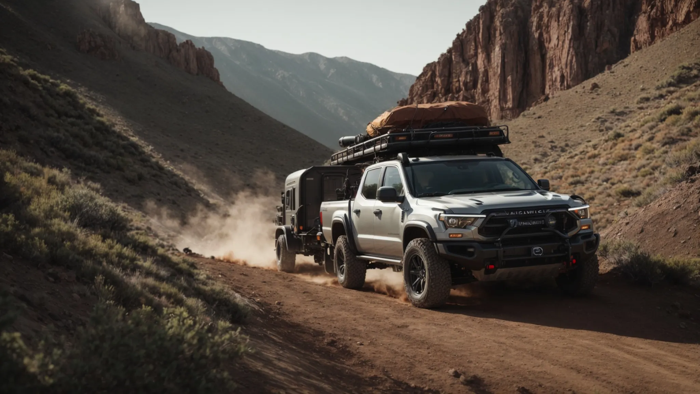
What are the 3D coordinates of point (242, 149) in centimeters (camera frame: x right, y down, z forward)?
(-1049, -460, 5722)

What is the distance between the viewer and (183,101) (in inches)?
2498

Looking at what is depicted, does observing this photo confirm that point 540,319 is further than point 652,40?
No

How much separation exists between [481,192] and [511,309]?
5.61ft

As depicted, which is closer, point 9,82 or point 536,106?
point 9,82

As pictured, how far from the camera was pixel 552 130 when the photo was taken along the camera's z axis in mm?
55469

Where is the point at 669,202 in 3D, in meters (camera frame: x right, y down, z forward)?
(6.46, 0.12, 11.82)

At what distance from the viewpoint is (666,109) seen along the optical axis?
2384 centimetres

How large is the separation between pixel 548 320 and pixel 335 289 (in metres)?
4.06

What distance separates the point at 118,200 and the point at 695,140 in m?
19.6

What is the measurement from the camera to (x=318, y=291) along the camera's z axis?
992 centimetres

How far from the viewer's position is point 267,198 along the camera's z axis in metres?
45.2

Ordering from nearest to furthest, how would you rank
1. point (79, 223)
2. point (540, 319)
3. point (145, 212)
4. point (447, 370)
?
point (447, 370), point (540, 319), point (79, 223), point (145, 212)

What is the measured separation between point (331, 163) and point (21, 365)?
11.3m

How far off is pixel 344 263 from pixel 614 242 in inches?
199

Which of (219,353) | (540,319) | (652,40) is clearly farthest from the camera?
(652,40)

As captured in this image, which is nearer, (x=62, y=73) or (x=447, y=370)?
(x=447, y=370)

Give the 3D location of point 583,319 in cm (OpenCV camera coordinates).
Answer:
(293, 154, 732)

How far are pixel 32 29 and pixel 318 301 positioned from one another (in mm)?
59243

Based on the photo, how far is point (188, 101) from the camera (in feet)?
210

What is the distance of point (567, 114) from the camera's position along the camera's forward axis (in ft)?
194

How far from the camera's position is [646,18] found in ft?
224

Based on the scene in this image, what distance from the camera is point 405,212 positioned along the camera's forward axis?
340 inches
